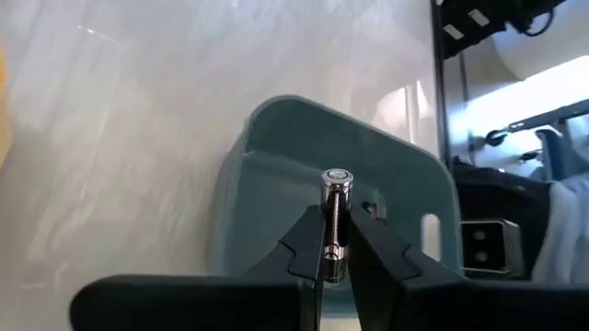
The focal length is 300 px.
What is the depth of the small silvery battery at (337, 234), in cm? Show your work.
Physical span ≈ 3.6 cm
Endpoints: (337, 168), (337, 282)
Apparent span = 282 - 168 = 114 px
Depth = focal length × physical span / apparent span = 300 × 3.6 / 114 = 9.5 cm
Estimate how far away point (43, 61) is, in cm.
14.3
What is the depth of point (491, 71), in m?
2.433
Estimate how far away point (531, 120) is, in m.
2.198
